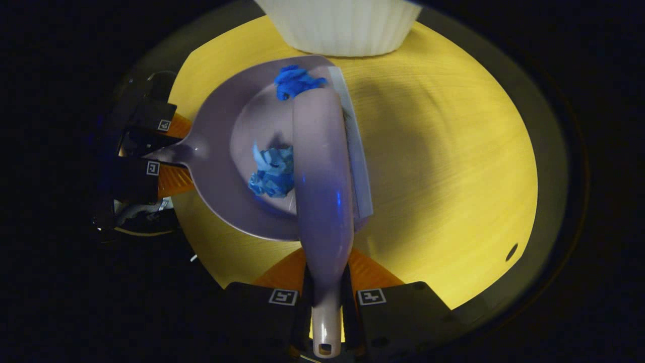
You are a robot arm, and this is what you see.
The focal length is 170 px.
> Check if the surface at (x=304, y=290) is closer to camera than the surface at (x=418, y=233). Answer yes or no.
yes
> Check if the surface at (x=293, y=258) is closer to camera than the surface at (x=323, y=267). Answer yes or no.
no
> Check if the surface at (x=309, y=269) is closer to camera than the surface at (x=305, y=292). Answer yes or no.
no
